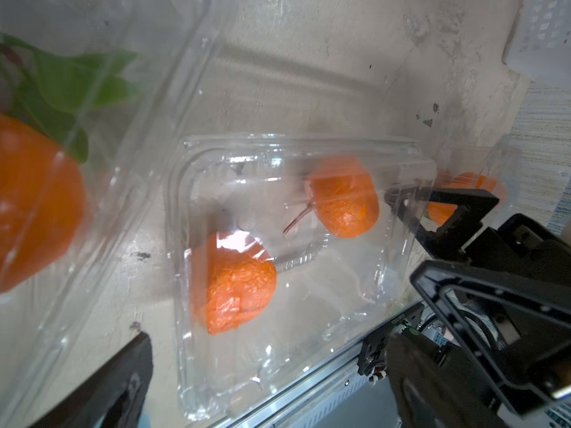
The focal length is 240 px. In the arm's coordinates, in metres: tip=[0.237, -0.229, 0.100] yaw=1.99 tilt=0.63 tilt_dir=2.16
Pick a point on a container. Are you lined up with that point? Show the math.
Container: at (242, 184)
Going straight down, the gripper lands at: (221, 279)
Error right in the image ≈ 0.030 m
Error up in the image ≈ 0.039 m
Image right, in the arm's axes = (cos(yaw), sin(yaw)) = (cos(1.99), sin(1.99)) = (-0.407, 0.913)
Image up, in the arm's axes = (-sin(yaw), cos(yaw)) = (-0.913, -0.407)
Move = error right * image right + error up * image up = 0.030 * (-0.407, 0.913) + 0.039 * (-0.913, -0.407) = (-0.048, 0.012) m
New position = tip + move = (0.237, -0.229) + (-0.048, 0.012) = (0.189, -0.217) m
Distance to move = sqrt((-0.048)^2 + 0.012^2) = 0.049 m
Lined up (within 0.02 m)? 0.049 >= 0.02, so no
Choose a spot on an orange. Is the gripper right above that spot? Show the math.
Orange: at (237, 271)
Going straight down, the gripper lands at: (221, 279)
Error right in the image ≈ 0.010 m
Error up in the image ≈ 0.000 m
Image right, in the arm's axes = (cos(yaw), sin(yaw)) = (cos(1.99), sin(1.99)) = (-0.407, 0.913)
Image up, in the arm's axes = (-sin(yaw), cos(yaw)) = (-0.913, -0.407)
Move = error right * image right + error up * image up = 0.010 * (-0.407, 0.913) + 0.000 * (-0.913, -0.407) = (-0.004, 0.009) m
New position = tip + move = (0.237, -0.229) + (-0.004, 0.009) = (0.233, -0.220) m
Distance to move = sqrt((-0.004)^2 + 0.009^2) = 0.010 m
Lined up (within 0.02 m)? 0.010 < 0.02, so yes
